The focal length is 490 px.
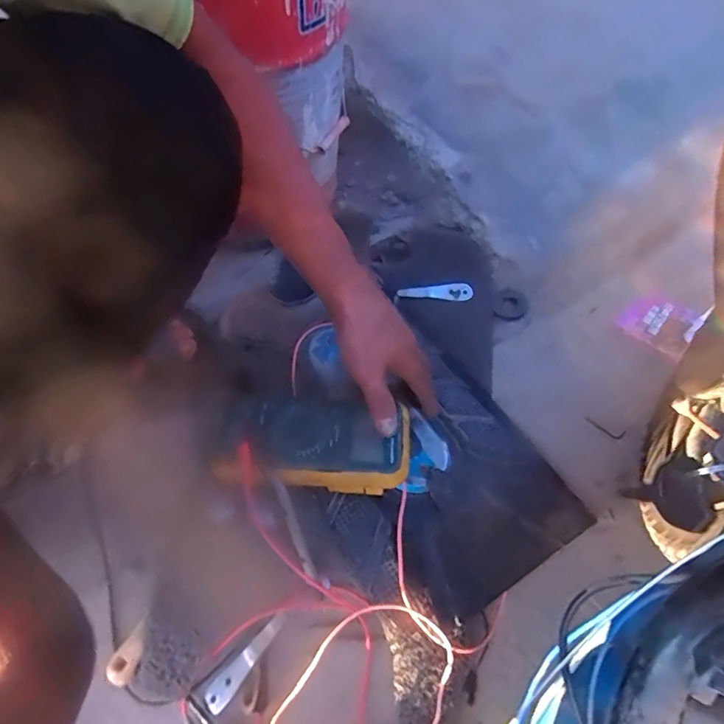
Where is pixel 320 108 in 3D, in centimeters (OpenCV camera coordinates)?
(-5.1, -31.3, 61.1)

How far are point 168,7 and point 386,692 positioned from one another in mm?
565

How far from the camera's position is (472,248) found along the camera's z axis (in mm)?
711

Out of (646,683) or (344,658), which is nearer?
(646,683)

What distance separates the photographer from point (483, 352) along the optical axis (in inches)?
25.58

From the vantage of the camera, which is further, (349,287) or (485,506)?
(485,506)

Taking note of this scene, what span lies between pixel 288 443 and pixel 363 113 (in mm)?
579

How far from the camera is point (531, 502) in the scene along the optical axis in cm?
51.2

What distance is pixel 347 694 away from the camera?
1.472ft

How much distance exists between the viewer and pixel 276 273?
70.8cm

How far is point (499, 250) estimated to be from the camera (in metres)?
0.74

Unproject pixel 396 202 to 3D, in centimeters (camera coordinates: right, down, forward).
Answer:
(5.4, -25.3, 78.5)

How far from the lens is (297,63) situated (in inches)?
21.07

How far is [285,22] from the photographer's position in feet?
1.62

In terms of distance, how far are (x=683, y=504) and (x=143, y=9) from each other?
2.019 ft

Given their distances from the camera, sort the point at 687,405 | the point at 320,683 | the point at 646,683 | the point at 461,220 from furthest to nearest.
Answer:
the point at 461,220 → the point at 320,683 → the point at 687,405 → the point at 646,683

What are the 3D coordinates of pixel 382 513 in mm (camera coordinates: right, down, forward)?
(20, 149, 486)

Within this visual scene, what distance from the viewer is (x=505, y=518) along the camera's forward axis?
49.7cm

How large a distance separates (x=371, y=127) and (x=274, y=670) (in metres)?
0.75

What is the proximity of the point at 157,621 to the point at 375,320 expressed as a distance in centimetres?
33.7

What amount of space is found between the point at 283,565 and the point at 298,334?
0.27m

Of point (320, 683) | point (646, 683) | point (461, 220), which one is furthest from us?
point (461, 220)

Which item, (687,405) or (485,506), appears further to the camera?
(485,506)
